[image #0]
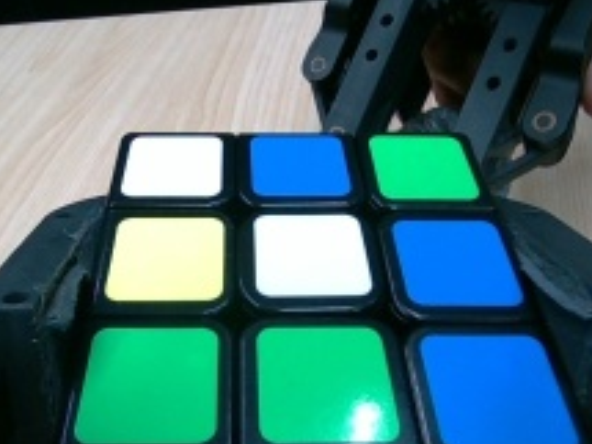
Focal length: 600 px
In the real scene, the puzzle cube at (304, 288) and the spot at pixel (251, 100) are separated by 31.9 cm, point to point.
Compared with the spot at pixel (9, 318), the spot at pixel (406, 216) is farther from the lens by 2.5 cm.
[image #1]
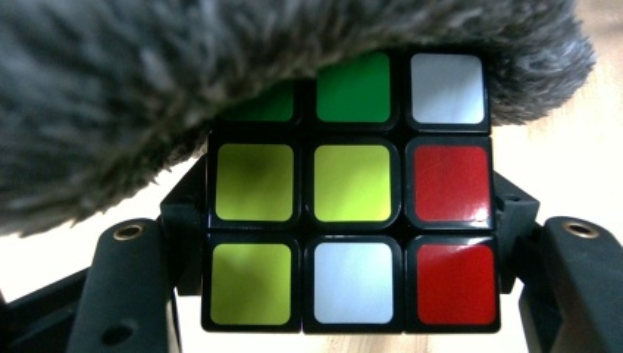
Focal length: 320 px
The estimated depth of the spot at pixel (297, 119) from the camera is 7.2 cm.
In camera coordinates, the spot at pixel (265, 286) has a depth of 7.0 cm.
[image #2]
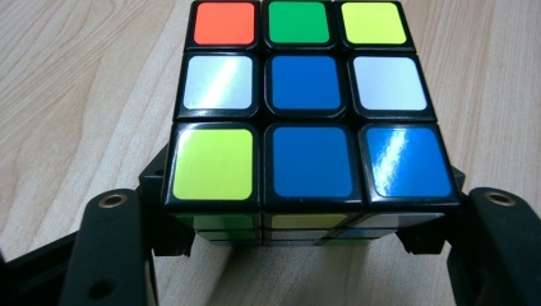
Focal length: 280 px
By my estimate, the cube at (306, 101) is 6.4 cm from the camera.
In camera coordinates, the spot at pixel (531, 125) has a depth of 12.2 cm.
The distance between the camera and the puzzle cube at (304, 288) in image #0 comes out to 8.2 cm.
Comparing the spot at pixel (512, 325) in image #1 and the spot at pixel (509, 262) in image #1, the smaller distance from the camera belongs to the spot at pixel (509, 262) in image #1.
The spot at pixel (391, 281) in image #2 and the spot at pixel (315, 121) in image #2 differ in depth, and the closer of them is the spot at pixel (315, 121) in image #2.
